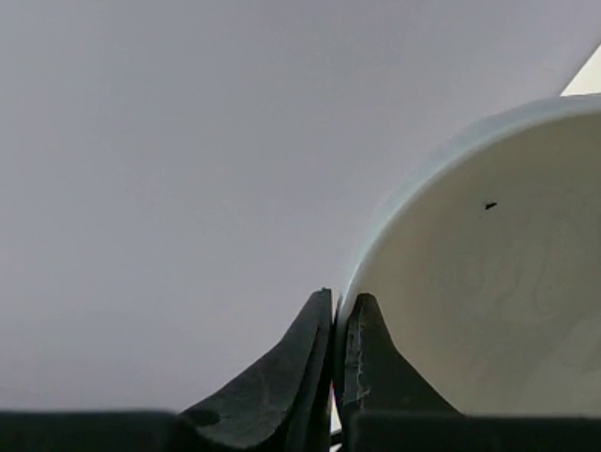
The white bowl at (598, 283) lies at roughly 15.7cm from the camera.
Looking through the camera, the spot at pixel (96, 98) is about 42.9cm away.
The estimated distance from the white bowl at (598, 283) to the spot at pixel (145, 344) is 64.2cm.
